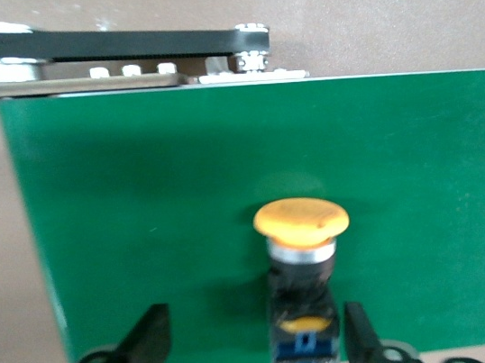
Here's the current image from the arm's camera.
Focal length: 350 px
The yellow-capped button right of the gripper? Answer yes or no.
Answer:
Yes.
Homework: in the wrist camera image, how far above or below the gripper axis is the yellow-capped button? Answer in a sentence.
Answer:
To bring the jaws onto the yellow-capped button vertically in the wrist view, the gripper should travel 1.8 inches up.
